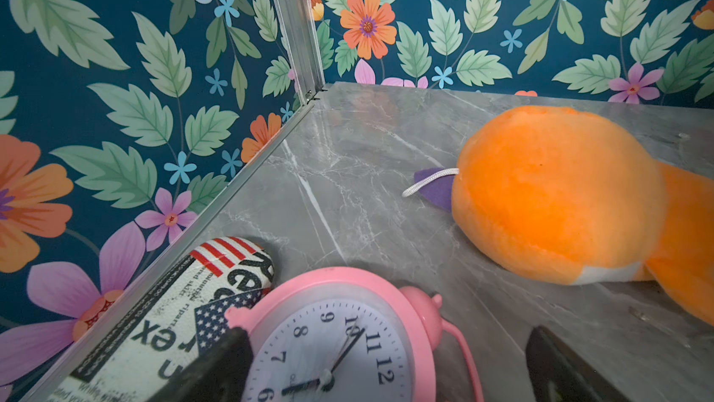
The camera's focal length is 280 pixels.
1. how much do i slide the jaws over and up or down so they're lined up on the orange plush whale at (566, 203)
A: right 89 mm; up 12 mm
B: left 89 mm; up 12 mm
A: right 89 mm; up 12 mm
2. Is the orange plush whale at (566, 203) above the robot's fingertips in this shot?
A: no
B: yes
B: yes
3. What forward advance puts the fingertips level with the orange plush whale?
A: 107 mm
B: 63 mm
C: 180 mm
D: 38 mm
B: 63 mm
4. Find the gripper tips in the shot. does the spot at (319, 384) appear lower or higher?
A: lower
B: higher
A: lower
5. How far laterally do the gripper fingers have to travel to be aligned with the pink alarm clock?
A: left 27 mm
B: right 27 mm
A: left 27 mm
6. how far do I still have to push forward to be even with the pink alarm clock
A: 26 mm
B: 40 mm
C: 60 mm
B: 40 mm
